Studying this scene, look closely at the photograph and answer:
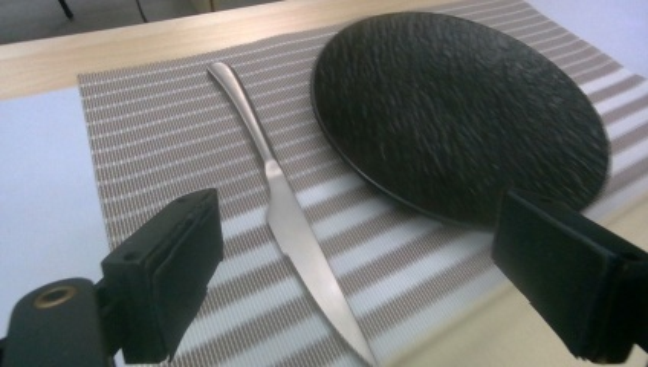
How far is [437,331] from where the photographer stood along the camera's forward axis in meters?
0.16

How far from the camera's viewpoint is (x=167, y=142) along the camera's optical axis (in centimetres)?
21.2

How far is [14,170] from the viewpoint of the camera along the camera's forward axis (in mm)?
189

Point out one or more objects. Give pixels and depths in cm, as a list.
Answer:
- silver knife [295, 219]: 19.1 cm
- round black plate [459, 107]: 24.7 cm
- striped placemat [152, 130]: 21.6 cm

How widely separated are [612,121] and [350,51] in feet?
0.73

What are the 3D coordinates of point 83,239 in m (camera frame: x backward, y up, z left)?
(-0.172, -0.029, 0.126)

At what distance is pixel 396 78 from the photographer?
0.841 feet

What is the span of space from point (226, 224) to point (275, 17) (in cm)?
23.7

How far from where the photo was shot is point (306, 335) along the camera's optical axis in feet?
0.52

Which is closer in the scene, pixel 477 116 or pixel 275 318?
pixel 275 318

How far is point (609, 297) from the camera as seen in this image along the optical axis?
63 millimetres

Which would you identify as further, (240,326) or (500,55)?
(500,55)

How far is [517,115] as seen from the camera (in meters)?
0.25

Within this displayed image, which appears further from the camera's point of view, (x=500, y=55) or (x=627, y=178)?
(x=500, y=55)

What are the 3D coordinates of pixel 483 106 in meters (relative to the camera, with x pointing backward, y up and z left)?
(-0.251, 0.059, -0.121)

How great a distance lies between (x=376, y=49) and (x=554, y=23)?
9.01 inches

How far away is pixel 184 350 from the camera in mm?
149

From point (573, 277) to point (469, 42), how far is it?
0.861ft
